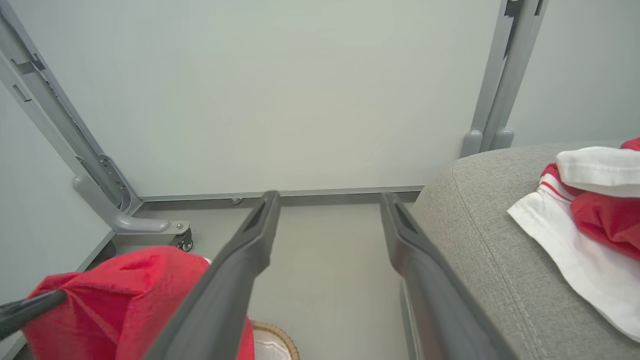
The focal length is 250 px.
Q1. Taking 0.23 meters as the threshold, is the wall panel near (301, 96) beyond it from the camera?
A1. Yes.

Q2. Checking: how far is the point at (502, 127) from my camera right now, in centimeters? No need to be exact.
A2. About 55 centimeters.

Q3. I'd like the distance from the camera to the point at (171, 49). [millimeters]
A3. About 505 millimeters from the camera.

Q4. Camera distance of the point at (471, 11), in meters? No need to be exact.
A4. 0.43 meters, roughly.

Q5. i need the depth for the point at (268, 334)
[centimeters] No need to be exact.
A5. Maybe 36 centimeters.

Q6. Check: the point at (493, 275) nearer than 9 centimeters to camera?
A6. No.

